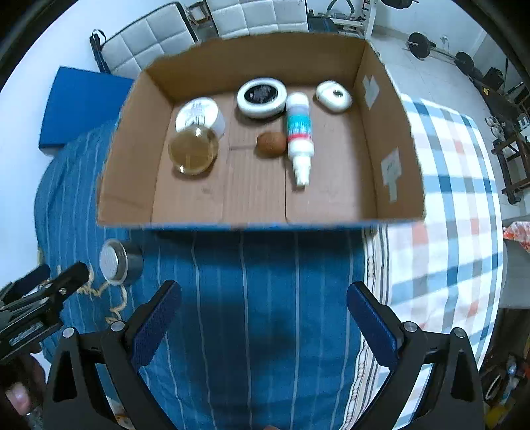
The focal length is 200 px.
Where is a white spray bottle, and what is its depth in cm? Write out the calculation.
Pixel: (298, 129)
Edge pixels: (286, 141), (312, 139)
Span in pixels = √((312 − 286)² + (141 − 139)²) = 26 px
Actual span ≈ 3.2 cm
Depth = focal length × actual span / span in pixels = 200 × 3.2 / 26 = 24.6 cm
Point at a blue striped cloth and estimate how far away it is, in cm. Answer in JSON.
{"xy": [248, 281], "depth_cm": 25.5}
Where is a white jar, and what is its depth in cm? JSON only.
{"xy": [198, 112], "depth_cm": 25.1}
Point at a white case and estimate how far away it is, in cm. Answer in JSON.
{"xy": [334, 96], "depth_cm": 24.2}
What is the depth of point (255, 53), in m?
0.217
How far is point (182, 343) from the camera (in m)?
0.257
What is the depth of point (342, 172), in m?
0.252
